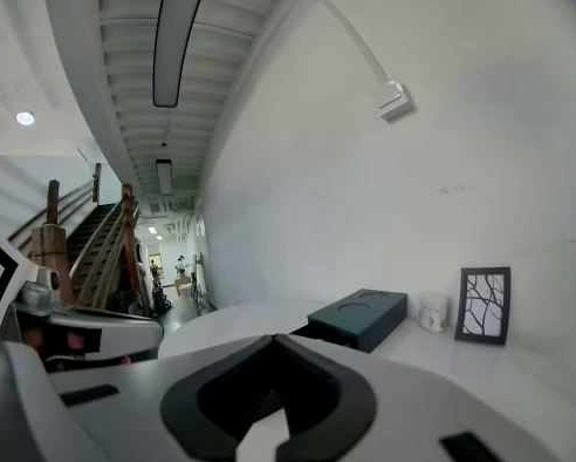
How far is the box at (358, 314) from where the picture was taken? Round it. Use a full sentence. Looking through the camera, the box at (358, 314) is about 36 cm away.
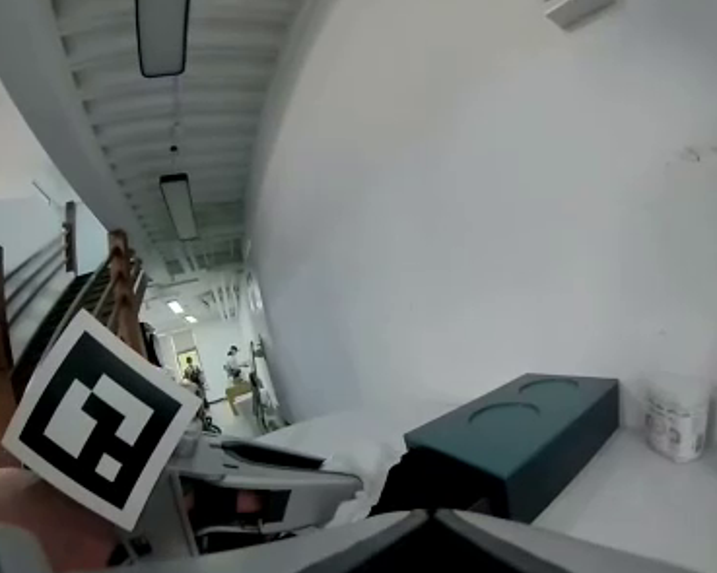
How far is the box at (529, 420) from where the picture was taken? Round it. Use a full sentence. Looking through the camera, the box at (529, 420) is about 24 cm away.
